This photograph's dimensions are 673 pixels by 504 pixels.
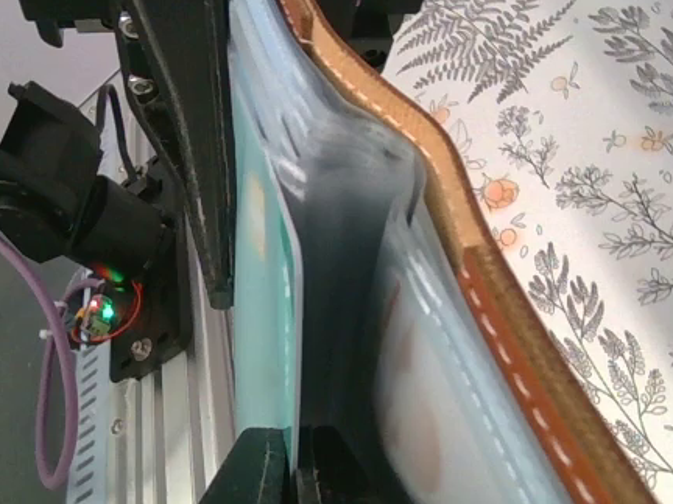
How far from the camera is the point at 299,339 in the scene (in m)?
0.08

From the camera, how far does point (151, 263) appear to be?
0.46 metres

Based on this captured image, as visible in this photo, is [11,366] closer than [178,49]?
No

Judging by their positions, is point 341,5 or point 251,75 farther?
point 341,5

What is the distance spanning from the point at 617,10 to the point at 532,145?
0.275ft

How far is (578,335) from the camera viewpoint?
27.8 cm

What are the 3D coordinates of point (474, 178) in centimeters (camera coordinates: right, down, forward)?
(7.0, -3.8, 34.8)

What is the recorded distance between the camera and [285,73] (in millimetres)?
84

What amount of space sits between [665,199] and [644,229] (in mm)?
15

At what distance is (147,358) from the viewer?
16.68 inches

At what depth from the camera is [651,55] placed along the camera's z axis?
31.7 cm

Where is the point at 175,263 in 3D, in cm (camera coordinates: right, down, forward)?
(-11.2, 0.8, 45.4)

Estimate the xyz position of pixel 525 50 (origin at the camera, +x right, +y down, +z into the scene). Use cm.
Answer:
(10.2, -11.0, 36.6)

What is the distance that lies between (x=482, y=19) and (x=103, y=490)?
0.36m

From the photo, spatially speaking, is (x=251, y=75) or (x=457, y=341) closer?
(x=457, y=341)

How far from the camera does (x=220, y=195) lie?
0.12 m

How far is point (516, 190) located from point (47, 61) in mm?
561

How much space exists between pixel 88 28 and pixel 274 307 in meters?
0.12

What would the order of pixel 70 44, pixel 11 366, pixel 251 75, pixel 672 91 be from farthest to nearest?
pixel 70 44, pixel 11 366, pixel 672 91, pixel 251 75

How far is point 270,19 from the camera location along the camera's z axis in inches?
3.63

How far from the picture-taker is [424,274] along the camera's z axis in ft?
0.23

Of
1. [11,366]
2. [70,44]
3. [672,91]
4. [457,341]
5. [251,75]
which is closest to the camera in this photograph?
[457,341]

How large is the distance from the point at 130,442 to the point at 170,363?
0.05 metres
